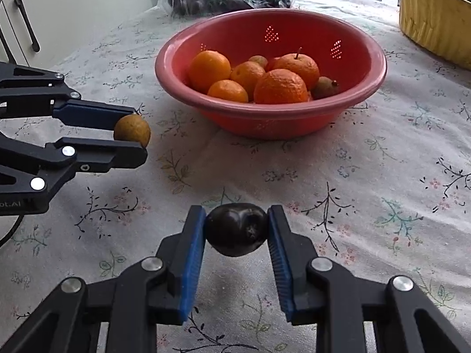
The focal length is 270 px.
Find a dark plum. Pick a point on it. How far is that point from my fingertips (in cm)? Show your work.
Where the fingertips would meet: pixel (237, 220), depth ≈ 12.9 cm
Dark plum: pixel (235, 229), depth ≈ 10.6 cm
Forward = object depth − fingertip depth = 10.6 − 12.9 = -2.3 cm
Right of the fingertips ≈ -0.1 cm
Down from the fingertips ≈ -0.2 cm
Straight-line distance = √(forward² + right² + down²) = √((-2.3)² + (-0.1)² + (-0.2)²) = 2.3 cm
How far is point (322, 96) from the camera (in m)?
0.219
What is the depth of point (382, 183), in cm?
17.5
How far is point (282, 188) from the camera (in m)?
0.182
